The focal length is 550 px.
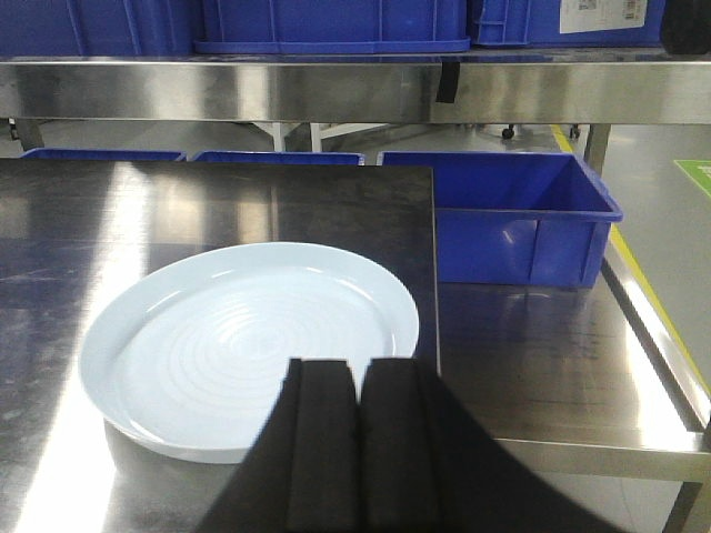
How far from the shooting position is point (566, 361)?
908mm

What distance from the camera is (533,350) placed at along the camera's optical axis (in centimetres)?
93.5

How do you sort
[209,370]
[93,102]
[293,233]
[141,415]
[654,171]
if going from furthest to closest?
[654,171], [93,102], [293,233], [209,370], [141,415]

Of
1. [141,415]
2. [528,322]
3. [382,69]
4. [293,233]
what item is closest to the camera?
[141,415]

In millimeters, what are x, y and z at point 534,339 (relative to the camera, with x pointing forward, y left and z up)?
(961, -311, -160)

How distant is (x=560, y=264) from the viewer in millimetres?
1061

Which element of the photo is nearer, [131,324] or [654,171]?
[131,324]

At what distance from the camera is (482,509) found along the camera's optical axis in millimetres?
69

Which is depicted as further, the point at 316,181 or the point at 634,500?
the point at 634,500

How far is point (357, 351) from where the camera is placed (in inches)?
12.35

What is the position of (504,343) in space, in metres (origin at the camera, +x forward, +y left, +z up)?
(0.954, -0.258, -0.166)

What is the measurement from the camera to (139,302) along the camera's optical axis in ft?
1.139

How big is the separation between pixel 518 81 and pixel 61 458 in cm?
47.3

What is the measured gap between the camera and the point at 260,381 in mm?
296

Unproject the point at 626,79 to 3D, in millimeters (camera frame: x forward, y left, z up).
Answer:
(517, -251, 156)

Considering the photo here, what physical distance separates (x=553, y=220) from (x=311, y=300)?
0.771m

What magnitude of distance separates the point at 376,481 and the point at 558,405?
819mm

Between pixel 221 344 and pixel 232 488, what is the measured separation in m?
0.254

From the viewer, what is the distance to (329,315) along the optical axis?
1.129 ft

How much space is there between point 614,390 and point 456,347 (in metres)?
0.251

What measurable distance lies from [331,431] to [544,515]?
34 mm

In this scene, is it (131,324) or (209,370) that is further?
(131,324)

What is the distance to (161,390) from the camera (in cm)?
29.3
